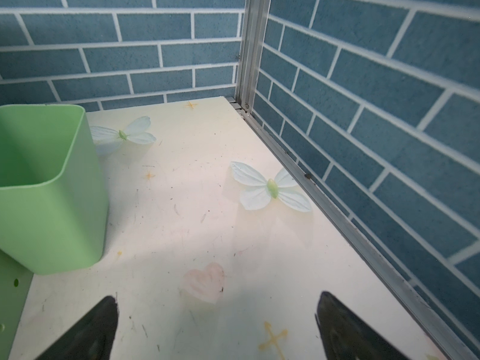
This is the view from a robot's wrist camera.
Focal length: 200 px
| end effector to the light green plastic holder seen at <37, 169> axial | 11.6 cm. |
| lateral gap to the light green plastic holder seen at <37, 169> | 16.2 cm left. |
| Fingers up or down in cam image for the light green plastic holder seen at <37, 169> | Up. |
